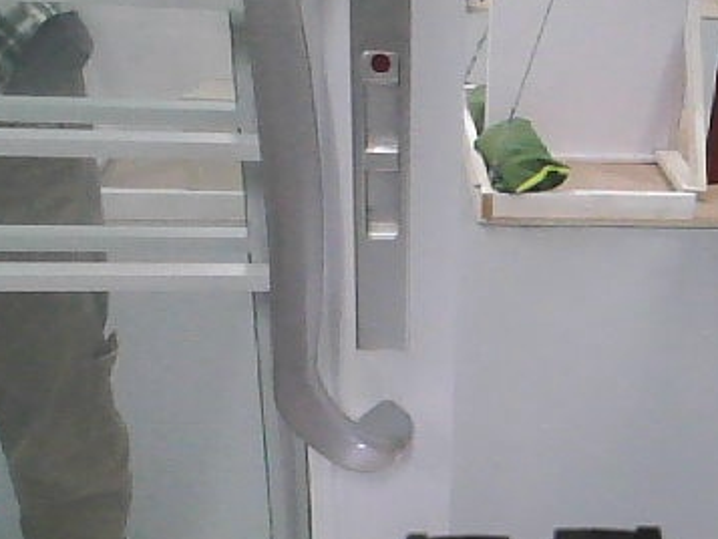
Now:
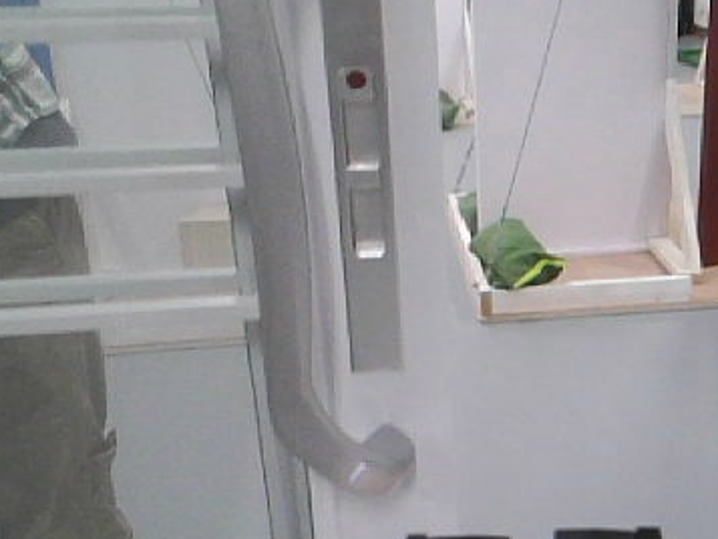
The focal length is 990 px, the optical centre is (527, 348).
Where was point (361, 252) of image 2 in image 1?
[373, 233]
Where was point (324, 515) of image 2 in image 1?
[321, 484]
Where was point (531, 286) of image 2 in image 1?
[534, 192]
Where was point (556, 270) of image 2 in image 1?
[560, 177]
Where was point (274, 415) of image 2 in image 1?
[279, 394]
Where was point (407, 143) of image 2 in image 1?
[427, 127]
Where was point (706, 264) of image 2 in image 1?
[713, 181]
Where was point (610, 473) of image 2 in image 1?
[597, 390]
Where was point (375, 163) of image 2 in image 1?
[393, 147]
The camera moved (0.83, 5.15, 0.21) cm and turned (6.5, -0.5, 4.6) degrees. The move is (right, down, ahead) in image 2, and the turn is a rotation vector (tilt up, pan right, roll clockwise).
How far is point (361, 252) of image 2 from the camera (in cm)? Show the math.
In image 1: (373, 233)
Lens distortion: small
Without the rotation = (373, 233) rotated by (-6.5, 0.5, -4.6) degrees = (379, 358)
Disparity in y = 358 - 252 = 106 px
Pixels from centre = 358 - 348 = 10 px
Depth = (focal length × move down - pixels from centre × move ahead) / disparity = (990 × 5.15 - 10 × 0.21) / 106 = (5098.5 - 2.1) / 106 = 5096.4 / 106 = 48.1 cm
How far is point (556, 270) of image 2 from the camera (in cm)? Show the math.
In image 1: (560, 177)
Lens distortion: small
Without the rotation = (560, 177) rotated by (-6.5, 0.5, -4.6) degrees = (559, 288)
Disparity in y = 288 - 270 = 18 px
Pixels from centre = 288 - 348 = -60 px
Depth = (focal length × move down - pixels from centre × move ahead) / disparity = (990 × 5.15 - (-60) × 0.21) / 18 = (5098.5 - (-12.6)) / 18 = 5111.1 / 18 = 284.0 cm
